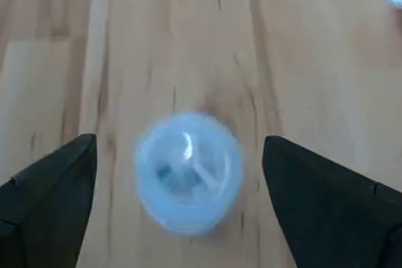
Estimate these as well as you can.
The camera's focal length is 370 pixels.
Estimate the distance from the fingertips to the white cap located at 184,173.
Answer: 0.7 cm
